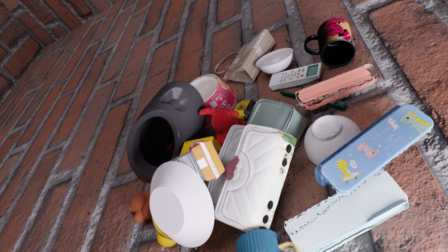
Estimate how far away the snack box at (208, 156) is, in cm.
75.0
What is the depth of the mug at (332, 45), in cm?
81.8
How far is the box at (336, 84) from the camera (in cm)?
72.5
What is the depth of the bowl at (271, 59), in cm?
91.4
